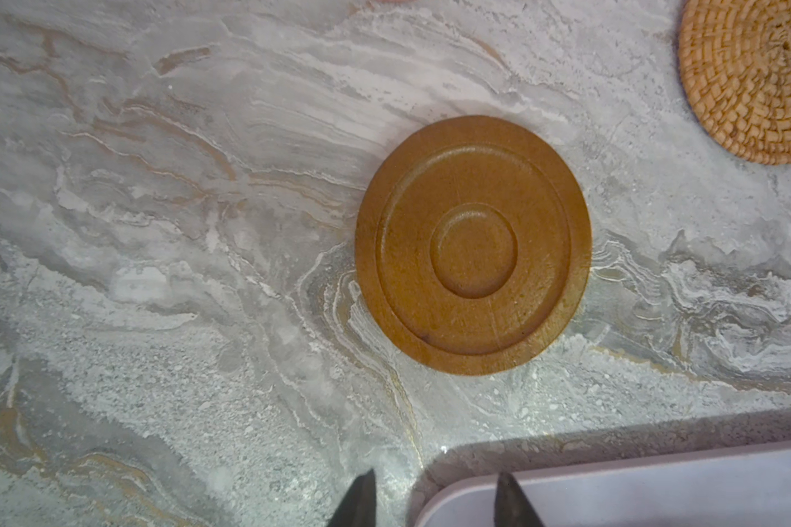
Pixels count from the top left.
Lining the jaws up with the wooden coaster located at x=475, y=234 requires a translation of 18 mm right and 26 mm up.
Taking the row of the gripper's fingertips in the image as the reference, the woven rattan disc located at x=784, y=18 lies above it.
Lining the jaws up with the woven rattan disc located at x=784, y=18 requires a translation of 167 mm right and 111 mm up.
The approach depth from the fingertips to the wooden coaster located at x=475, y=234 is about 103 mm.
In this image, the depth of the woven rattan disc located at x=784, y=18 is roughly 180 mm.
